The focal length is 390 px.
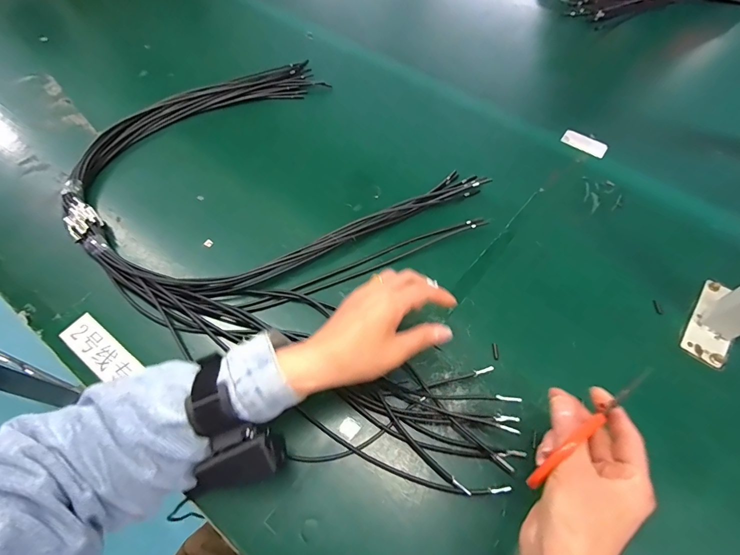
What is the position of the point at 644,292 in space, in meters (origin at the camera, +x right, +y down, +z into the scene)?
(0.307, 0.016, 0.432)

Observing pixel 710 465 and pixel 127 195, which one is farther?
pixel 127 195

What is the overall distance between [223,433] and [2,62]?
0.987m

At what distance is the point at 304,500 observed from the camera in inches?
13.10

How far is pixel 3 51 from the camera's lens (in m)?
0.792

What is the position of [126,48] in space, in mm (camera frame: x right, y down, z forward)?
(-584, -550, 928)

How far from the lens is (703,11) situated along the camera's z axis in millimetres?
758

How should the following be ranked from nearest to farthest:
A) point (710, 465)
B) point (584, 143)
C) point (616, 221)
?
point (710, 465)
point (616, 221)
point (584, 143)

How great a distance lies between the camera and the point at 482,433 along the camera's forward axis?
0.362 m

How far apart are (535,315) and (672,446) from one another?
0.169 meters

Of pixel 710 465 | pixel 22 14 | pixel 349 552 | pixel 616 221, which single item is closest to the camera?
pixel 349 552

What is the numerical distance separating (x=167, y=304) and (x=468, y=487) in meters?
0.348

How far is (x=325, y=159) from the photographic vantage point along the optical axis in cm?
59.2

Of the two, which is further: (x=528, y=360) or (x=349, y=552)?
(x=528, y=360)

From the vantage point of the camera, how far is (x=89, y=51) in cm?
89.5

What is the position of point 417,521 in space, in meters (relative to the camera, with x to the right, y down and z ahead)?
(0.040, 0.205, 0.325)

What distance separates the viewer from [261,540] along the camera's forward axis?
31.7 centimetres

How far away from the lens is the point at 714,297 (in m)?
0.424

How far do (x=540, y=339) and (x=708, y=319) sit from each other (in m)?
0.180

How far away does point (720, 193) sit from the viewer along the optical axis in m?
0.548

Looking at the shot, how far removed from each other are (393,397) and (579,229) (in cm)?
31.2

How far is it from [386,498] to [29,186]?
592 mm

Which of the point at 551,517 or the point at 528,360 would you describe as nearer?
the point at 551,517
